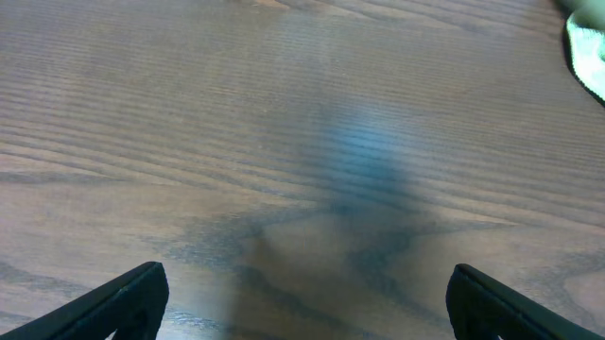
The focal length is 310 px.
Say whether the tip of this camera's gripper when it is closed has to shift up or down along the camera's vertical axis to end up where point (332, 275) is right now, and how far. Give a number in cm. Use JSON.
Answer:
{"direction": "down", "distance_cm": 2.8}

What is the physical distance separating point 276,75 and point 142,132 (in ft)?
0.351

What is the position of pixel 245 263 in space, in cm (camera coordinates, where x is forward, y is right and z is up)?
(18.0, -3.5, -5.5)

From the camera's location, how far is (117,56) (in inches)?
9.47

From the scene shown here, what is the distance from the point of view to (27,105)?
0.712 feet

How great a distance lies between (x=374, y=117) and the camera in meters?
0.229

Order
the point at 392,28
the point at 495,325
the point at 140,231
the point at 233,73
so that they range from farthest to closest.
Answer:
the point at 392,28
the point at 233,73
the point at 140,231
the point at 495,325

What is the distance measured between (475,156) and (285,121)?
0.456ft

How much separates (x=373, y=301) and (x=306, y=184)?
81mm

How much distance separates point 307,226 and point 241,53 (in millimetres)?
152

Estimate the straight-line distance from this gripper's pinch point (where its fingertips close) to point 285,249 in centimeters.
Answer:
9.1

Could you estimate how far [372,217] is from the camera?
0.196 m

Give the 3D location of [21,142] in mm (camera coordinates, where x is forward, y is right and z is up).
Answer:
(205, -191, 19)

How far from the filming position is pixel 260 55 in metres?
0.249

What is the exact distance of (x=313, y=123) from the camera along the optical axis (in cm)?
22.4

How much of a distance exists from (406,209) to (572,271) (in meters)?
0.107

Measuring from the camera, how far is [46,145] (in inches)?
8.04

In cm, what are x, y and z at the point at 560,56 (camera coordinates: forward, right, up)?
(26.8, 22.5, 10.1)

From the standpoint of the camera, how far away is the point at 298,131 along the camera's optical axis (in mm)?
220

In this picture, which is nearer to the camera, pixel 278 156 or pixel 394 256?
pixel 394 256

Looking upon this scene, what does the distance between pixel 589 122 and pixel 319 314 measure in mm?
254

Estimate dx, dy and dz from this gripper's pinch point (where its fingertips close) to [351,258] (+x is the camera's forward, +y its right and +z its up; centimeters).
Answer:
(8.9, 2.9, -1.9)

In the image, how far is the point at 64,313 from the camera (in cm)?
6.2

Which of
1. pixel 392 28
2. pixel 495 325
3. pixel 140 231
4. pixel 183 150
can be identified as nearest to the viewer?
pixel 495 325

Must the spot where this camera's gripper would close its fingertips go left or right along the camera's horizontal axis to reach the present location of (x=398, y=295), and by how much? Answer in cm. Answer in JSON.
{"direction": "right", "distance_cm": 5.5}

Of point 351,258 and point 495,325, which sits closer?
point 495,325

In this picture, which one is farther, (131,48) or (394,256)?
(131,48)
